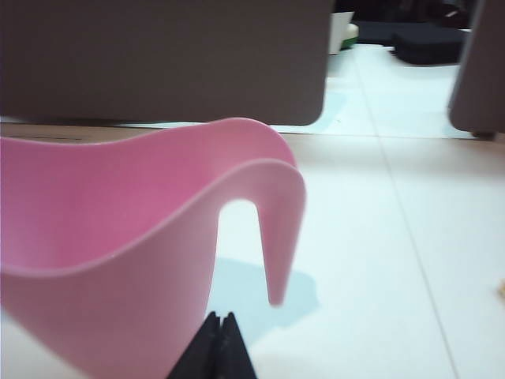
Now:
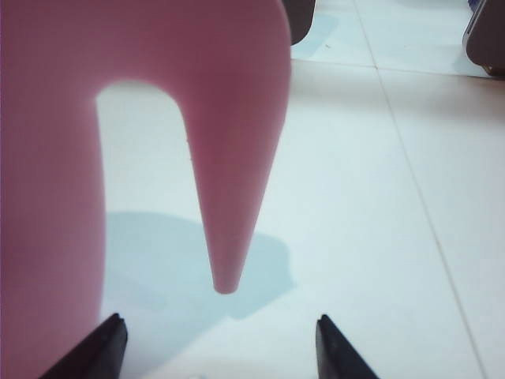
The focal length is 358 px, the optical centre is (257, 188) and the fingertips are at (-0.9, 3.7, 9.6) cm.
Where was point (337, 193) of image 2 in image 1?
[349, 239]
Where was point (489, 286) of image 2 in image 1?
[458, 300]
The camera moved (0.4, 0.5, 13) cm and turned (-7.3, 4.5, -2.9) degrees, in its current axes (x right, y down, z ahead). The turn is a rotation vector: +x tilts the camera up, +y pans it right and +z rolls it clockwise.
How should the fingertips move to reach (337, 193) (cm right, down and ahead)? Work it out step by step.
In image 1: (349, 239)
Lens distortion: small
Corrected for the turn = (349, 239) rotated by (7.3, -4.5, 2.9) degrees = (317, 196)
Shift in x = 317 - 337 = -20 px
Pixels from centre = 317 - 257 = 60 px
Depth = (focal length * move right - pixels from centre * move ahead) / shift = (358 * 0.4 - 60 * 13) / (-20) = (143.2 - 780) / (-20) = -636.8 / (-20) = 31.8 cm
Right of the camera = (x - centre x) * depth / focal length = (337 - 257) * 31.8 / 358 = 7.1 cm
Down from the camera = (y - centre y) * depth / focal length = (193 - 188) * 31.8 / 358 = 0.4 cm
Offset = (right, down, depth) - fingertips = (7.1, 0.4, 31.8) - (-0.9, 3.7, 9.6) = (8.0, -3.3, 22.2) cm
Is that point where the fingertips would close? no
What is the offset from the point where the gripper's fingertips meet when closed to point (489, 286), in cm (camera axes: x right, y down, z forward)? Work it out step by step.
In image 1: (458, 300)
Lens distortion: small
Corrected for the turn = (458, 300) rotated by (7.3, -4.5, 2.9) degrees = (413, 257)
Shift in x = 413 - 489 = -76 px
Pixels from centre = 413 - 257 = 156 px
Depth = (focal length * move right - pixels from centre * move ahead) / shift = (358 * 0.4 - 156 * 13) / (-76) = (143.2 - 2028) / (-76) = -1884.8 / (-76) = 24.8 cm
Right of the camera = (x - centre x) * depth / focal length = (489 - 257) * 24.8 / 358 = 16.1 cm
Down from the camera = (y - centre y) * depth / focal length = (286 - 188) * 24.8 / 358 = 6.8 cm
Offset = (right, down, depth) - fingertips = (16.1, 6.8, 24.8) - (-0.9, 3.7, 9.6) = (17.0, 3.1, 15.2) cm
Is that point where the fingertips would close? no
